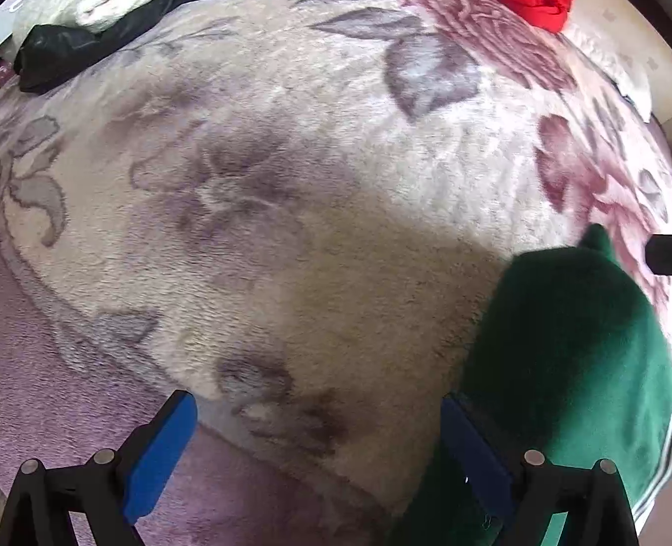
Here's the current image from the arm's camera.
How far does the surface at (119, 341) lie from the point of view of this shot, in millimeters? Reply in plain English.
The depth of the surface at (119, 341) is 159 millimetres.
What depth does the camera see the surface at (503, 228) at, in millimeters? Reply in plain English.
In this image, the depth of the surface at (503, 228) is roughly 236 millimetres.
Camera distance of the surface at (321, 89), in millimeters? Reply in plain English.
The distance from the camera to the surface at (321, 89) comes out to 243 millimetres.
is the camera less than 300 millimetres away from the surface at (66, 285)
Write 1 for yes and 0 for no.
1
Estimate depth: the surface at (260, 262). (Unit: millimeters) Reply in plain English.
From the lens, the surface at (260, 262) is about 190 millimetres away.
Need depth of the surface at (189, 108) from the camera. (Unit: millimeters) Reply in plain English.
The photo places the surface at (189, 108) at a depth of 217 millimetres.
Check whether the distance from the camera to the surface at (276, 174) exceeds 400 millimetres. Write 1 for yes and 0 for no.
0
